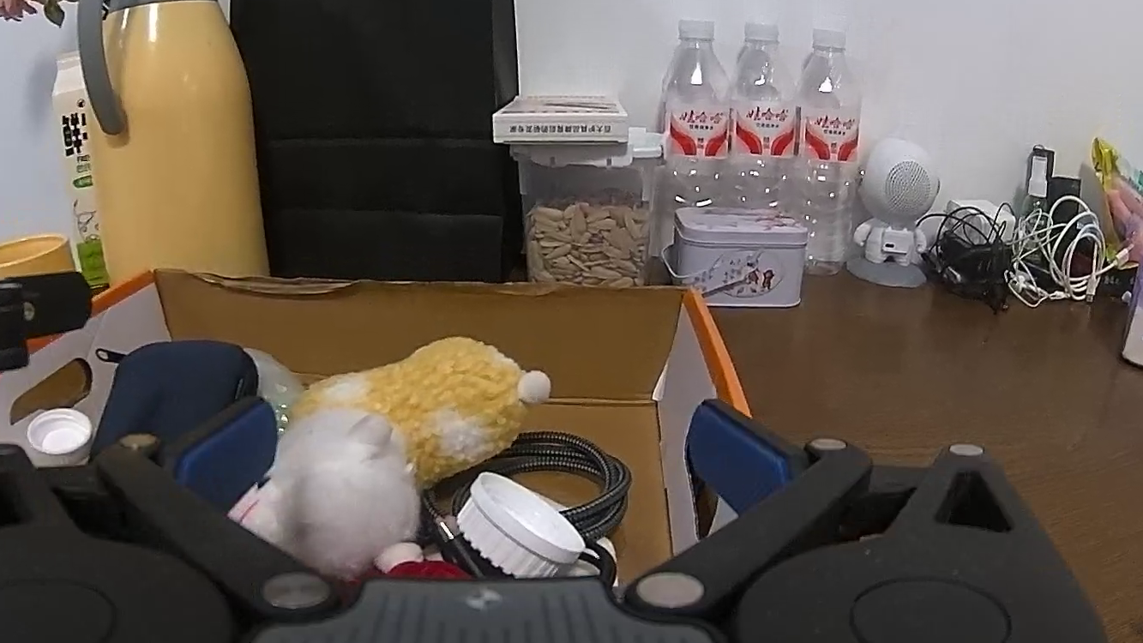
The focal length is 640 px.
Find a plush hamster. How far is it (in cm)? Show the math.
Pixel: (458, 402)
Opposite edges: (405, 359), (445, 477)
Apparent span = sqrt((445 - 405)**2 + (477 - 359)**2) = 125 px
Actual span ~ 5.0 cm
Distance = focal length * actual span / apparent span = 640 * 5.0 / 125 = 25.6 cm
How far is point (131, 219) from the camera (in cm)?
41.6
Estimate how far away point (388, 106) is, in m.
0.510
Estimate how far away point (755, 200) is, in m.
0.527
